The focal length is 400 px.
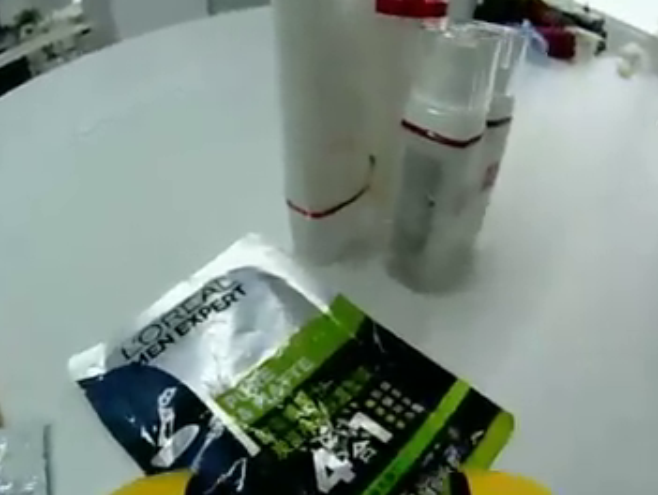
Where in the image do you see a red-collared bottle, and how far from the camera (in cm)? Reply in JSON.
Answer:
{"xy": [413, 2], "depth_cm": 15.0}

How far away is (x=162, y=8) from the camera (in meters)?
2.174

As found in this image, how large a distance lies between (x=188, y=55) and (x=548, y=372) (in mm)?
645

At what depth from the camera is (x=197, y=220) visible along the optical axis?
23.3cm

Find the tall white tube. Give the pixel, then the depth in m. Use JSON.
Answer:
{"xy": [319, 49], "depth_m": 0.133}

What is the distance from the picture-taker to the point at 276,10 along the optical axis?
0.122m

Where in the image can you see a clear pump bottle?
[441, 152]

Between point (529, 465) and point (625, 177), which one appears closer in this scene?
point (529, 465)

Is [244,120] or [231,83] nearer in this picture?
[244,120]

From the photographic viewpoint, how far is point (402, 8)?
0.150m

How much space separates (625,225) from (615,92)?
57.3 cm

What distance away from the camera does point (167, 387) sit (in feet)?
0.473

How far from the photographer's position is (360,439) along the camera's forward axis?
0.131 meters

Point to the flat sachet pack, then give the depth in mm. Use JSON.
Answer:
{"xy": [297, 443], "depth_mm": 130}

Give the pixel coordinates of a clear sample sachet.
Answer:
[2, 492]

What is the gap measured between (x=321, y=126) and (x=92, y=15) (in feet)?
9.510

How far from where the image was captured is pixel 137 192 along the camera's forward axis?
0.850ft

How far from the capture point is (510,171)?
28.9cm

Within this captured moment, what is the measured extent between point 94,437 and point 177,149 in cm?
23.9

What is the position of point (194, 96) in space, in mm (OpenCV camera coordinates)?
(-147, -172, 403)

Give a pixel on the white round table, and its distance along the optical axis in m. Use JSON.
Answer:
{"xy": [34, 199], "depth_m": 0.265}

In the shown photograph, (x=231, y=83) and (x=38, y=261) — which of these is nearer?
(x=38, y=261)

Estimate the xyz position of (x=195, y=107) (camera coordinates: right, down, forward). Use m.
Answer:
(-0.134, -0.147, 0.377)
